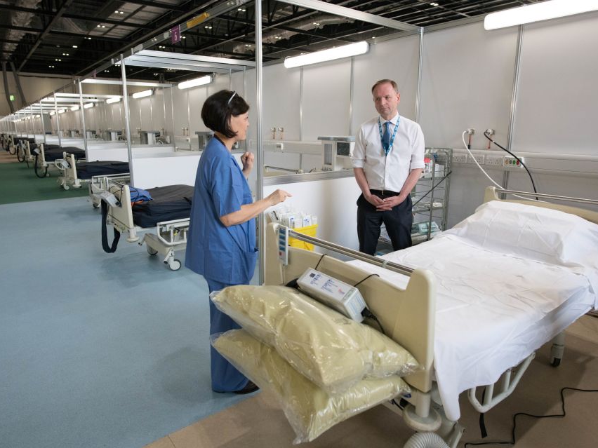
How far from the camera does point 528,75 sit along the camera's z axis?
3.56 m

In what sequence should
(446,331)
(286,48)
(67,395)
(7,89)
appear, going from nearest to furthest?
(446,331) → (67,395) → (286,48) → (7,89)

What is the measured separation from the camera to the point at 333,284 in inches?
64.3

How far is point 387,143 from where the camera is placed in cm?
317

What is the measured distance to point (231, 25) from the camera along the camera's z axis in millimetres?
9774

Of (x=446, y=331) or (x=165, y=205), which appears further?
(x=165, y=205)

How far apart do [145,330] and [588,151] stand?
12.3 feet

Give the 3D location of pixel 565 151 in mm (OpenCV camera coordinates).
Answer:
(2223, -609, 3393)

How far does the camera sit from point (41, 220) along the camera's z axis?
22.2 feet

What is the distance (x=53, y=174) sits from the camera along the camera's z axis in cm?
1253

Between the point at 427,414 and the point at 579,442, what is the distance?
1124 millimetres

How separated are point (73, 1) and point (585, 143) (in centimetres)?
914

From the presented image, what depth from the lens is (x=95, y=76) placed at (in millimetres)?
6868

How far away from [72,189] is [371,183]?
28.9ft

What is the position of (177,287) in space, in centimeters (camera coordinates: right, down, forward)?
(-115, 60, 398)

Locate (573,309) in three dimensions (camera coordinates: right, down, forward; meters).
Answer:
(1.44, 0.45, 2.14)

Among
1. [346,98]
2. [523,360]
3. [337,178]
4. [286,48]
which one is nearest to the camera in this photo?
[523,360]

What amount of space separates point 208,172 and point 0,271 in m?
3.79

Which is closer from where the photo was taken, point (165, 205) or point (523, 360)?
point (523, 360)

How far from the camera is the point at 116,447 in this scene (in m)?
2.01

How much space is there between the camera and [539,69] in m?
3.48

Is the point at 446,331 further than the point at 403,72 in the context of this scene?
No

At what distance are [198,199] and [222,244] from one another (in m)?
0.25
